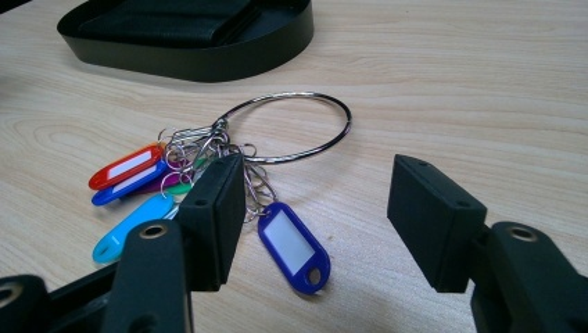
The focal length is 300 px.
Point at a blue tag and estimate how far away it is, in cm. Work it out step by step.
Position in the image: (297, 251)
Endpoints: (275, 260), (311, 234)
Span in pixels = sqrt((311 - 275)**2 + (260 - 234)**2) = 44 px
True span ~ 2.1 cm
Depth = focal length * true span / span in pixels = 300 * 2.1 / 44 = 14.3 cm
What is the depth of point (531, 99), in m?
0.188
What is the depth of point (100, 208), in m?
0.177
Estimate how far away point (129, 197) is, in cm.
17.9
